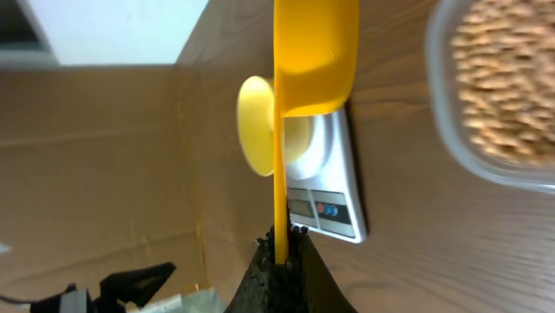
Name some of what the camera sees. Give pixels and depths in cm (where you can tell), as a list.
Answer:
- cardboard wall (90, 172): 97.1 cm
- yellow scoop (313, 47)

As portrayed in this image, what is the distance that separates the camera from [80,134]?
3.159 feet

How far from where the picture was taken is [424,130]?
0.888 ft

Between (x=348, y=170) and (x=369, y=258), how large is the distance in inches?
4.21

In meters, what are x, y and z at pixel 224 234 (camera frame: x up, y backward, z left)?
(-0.212, -0.850, 0.145)

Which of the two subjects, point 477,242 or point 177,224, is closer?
point 477,242

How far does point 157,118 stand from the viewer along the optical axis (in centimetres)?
106.6

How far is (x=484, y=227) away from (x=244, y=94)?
0.947 feet

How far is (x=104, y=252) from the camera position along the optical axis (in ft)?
3.23

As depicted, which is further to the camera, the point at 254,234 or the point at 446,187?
the point at 254,234

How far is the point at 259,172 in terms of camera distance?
389 mm

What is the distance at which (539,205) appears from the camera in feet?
0.68

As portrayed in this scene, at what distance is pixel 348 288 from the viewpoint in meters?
0.40

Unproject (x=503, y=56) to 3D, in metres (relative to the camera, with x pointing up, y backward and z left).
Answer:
(0.052, -0.158, -0.117)

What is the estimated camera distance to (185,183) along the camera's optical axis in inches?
43.27

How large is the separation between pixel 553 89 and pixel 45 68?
117.6 centimetres

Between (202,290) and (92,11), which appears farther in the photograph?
(202,290)

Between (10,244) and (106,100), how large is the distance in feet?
1.63
